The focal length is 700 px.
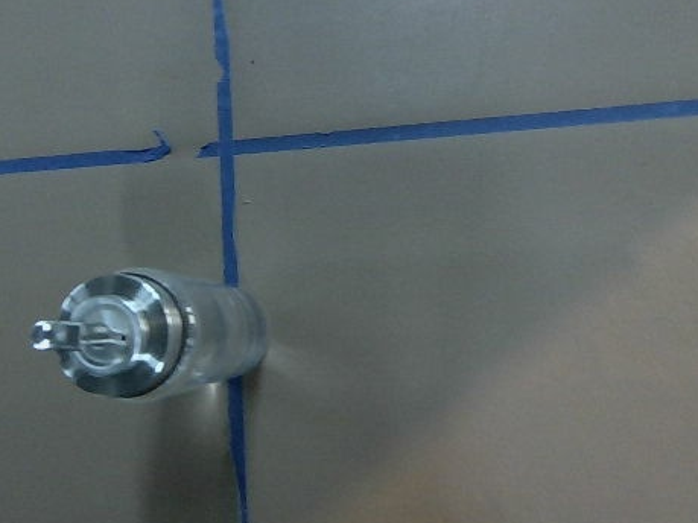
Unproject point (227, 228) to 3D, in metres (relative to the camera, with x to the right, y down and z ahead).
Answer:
(-0.080, -0.021, 0.458)

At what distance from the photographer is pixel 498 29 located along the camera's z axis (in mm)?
452

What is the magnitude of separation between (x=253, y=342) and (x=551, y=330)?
0.181 metres

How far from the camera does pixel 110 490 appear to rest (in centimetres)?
45.2

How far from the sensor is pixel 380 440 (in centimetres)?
44.1

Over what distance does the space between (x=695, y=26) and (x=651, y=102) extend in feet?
0.184

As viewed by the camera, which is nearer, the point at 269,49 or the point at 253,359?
the point at 253,359

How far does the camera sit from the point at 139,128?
46.7 cm

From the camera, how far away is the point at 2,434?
1.510 feet

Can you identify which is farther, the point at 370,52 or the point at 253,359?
the point at 370,52

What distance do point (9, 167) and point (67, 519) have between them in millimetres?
237

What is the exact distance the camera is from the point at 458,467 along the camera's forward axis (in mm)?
436

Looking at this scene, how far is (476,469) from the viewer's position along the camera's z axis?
435 millimetres

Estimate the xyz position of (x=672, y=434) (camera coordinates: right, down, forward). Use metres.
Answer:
(0.190, 0.101, 0.428)

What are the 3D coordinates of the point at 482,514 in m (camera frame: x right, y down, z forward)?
(0.080, 0.151, 0.433)

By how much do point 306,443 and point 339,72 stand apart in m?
0.240

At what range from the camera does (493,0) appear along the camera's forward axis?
454mm

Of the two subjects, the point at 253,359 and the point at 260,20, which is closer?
the point at 253,359

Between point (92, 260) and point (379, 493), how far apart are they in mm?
238

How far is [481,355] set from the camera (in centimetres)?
44.0

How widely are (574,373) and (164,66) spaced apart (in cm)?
33.1
